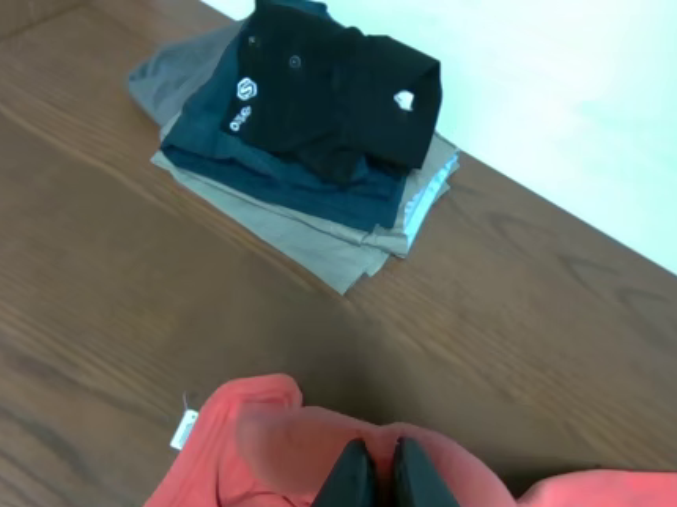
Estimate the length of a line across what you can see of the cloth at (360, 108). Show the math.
True size ≈ 22.3 cm
Endpoints: (238, 71), (432, 131)
Size in the image = sqrt((432 - 238)^2 + (131 - 71)^2) = 203 px
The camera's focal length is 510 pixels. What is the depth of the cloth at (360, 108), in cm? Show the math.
Depth = focal length * true size / size in the image = 510 * 22.3 / 203 = 56.0 cm
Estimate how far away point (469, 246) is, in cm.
64.6
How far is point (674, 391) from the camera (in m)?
0.628
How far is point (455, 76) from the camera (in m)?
0.678
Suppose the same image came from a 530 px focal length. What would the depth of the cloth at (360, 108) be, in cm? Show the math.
Depth = focal length * true size / size in the image = 530 * 22.3 / 203 = 58.2 cm
